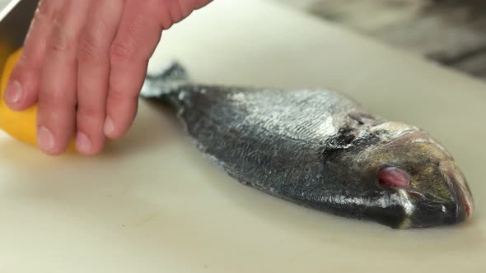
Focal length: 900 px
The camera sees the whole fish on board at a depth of 54 cm.
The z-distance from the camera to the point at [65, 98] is 58 cm.
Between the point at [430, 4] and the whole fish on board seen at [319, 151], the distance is 32 cm.
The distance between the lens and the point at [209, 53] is 74 cm.
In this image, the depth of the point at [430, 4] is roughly 81 cm.
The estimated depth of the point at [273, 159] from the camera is 56 cm.
